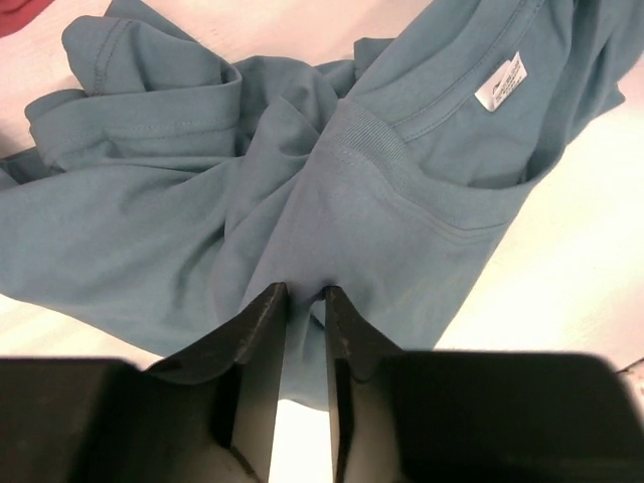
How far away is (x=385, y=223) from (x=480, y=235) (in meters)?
0.064

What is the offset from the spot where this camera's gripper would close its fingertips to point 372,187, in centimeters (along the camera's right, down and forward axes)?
(2.9, -4.3, 2.1)

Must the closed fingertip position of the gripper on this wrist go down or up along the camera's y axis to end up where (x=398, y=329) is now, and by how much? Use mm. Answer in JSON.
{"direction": "down", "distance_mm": 24}

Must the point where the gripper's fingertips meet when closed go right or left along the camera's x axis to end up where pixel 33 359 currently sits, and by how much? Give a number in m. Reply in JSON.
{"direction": "left", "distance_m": 0.020}

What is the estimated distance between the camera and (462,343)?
0.289m

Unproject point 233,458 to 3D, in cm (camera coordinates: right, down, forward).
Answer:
(-1.5, 3.9, 7.2)

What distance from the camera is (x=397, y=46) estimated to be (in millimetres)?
189

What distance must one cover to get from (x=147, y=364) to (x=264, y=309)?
0.188m

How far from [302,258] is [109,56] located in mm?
151

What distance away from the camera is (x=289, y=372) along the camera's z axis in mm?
176

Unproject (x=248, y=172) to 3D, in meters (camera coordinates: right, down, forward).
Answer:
(-0.036, -0.039, 0.202)

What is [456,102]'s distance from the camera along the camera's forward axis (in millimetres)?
196

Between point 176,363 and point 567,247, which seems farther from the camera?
point 567,247

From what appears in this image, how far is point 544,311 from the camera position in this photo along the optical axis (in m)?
0.293

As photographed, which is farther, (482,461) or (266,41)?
(266,41)

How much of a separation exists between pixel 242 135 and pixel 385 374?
0.724ft

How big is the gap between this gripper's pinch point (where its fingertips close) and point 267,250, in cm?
3.2

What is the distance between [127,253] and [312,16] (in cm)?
18.1

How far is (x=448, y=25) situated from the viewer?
195mm

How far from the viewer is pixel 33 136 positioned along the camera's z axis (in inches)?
8.38

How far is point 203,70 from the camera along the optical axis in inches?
8.52

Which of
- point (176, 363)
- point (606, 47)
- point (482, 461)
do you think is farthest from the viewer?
point (606, 47)

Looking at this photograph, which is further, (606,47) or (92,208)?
(606,47)

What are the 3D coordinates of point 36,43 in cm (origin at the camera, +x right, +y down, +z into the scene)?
(-16.5, -11.9, 22.8)

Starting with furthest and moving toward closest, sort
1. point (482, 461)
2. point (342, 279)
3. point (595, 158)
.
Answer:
point (595, 158)
point (342, 279)
point (482, 461)

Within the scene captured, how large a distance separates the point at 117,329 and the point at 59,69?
160 millimetres

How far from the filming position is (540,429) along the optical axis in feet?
0.100
